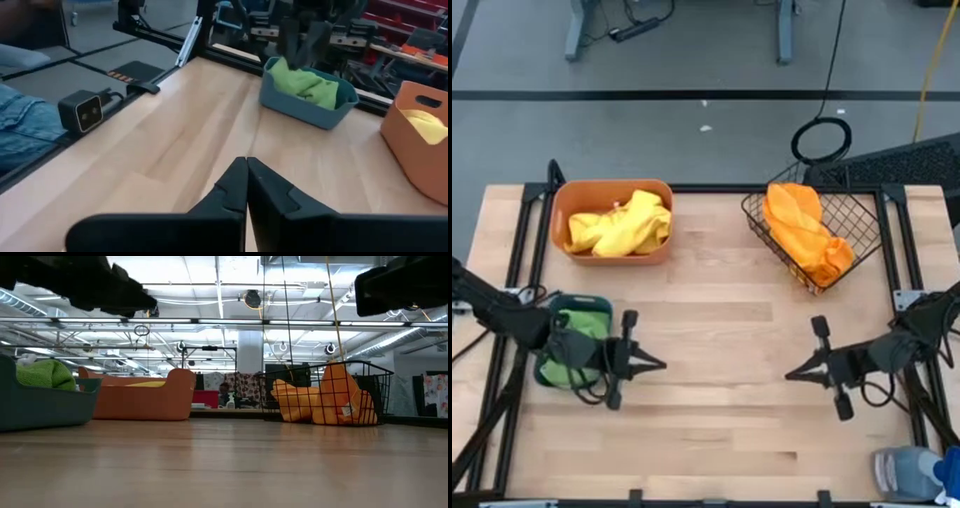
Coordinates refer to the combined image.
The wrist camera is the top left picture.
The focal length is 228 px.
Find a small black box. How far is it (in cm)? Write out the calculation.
Position in the image: (87, 109)
Edges: (72, 93), (90, 130)
Apparent size = √((90 - 72)² + (130 - 93)²) = 41 px
Physical size ≈ 5.4 cm
Distance from the camera = focal length × physical size / apparent size = 228 × 5.4 / 41 = 30.0 cm
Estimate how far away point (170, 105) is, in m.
0.42
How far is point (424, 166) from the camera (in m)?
0.37
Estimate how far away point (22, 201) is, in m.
0.22
